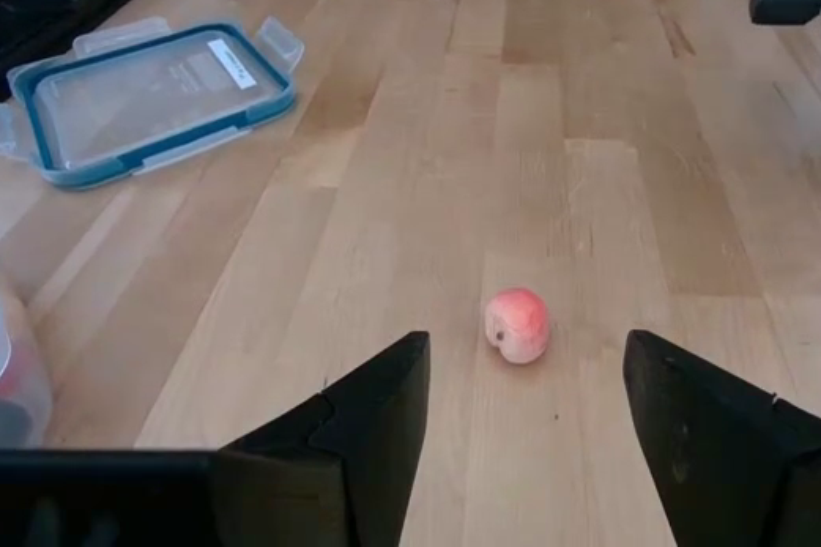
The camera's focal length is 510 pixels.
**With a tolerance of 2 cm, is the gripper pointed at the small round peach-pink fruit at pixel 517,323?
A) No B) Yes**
A

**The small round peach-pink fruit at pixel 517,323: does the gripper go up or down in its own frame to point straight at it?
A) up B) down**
B

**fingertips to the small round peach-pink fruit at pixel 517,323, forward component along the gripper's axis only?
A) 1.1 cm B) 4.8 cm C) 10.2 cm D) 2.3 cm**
C

